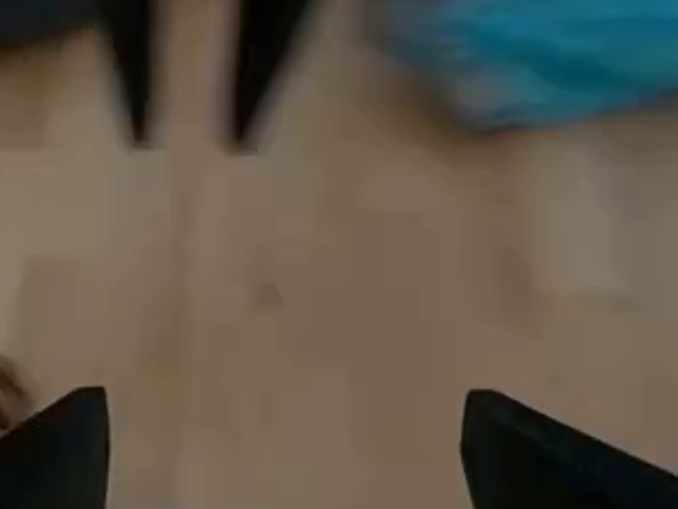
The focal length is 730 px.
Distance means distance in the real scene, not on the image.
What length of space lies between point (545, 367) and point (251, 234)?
0.510 ft

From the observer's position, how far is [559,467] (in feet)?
0.27

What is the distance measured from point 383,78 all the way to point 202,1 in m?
0.12

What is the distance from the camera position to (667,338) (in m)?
0.39

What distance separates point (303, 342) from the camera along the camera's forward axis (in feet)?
1.16

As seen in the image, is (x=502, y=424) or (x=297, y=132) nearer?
(x=502, y=424)

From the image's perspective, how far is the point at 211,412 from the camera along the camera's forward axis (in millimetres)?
329

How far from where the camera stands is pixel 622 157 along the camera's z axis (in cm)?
43.1

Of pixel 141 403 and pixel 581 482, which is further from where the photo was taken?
pixel 141 403

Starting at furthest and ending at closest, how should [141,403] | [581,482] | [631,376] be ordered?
[631,376]
[141,403]
[581,482]

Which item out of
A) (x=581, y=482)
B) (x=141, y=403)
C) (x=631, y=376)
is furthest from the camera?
(x=631, y=376)

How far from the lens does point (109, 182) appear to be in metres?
0.37

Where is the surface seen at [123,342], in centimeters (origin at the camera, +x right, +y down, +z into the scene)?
(-10.3, 4.2, 33.6)

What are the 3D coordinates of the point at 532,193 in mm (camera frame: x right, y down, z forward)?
(99, -31, 411)

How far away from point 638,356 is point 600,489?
325mm

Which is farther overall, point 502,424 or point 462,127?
point 462,127

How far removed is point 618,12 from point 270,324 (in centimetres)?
23.1

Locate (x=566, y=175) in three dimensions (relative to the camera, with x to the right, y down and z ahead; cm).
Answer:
(11.8, -4.1, 41.9)

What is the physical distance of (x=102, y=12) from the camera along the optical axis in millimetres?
165

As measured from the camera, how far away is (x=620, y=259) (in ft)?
1.32

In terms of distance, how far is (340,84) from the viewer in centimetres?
42.3

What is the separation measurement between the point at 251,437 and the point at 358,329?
7.4cm
